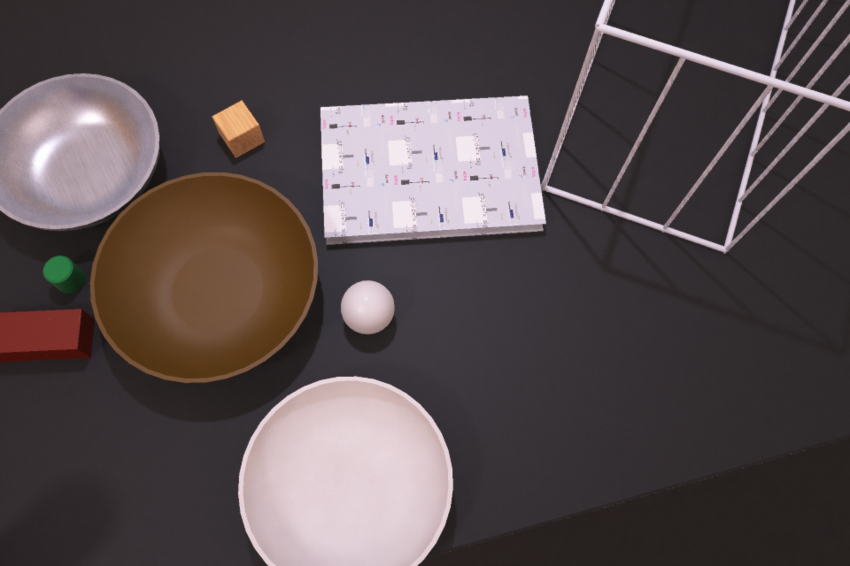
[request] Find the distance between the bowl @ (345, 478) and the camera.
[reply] 0.537m
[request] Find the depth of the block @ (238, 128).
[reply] 0.607m
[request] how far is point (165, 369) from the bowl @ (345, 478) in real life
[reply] 0.148m
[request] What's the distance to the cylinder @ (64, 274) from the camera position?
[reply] 0.564m
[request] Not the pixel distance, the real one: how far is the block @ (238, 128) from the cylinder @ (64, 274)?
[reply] 0.172m
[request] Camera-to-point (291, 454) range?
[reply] 0.538m
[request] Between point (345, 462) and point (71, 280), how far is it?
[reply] 0.247m
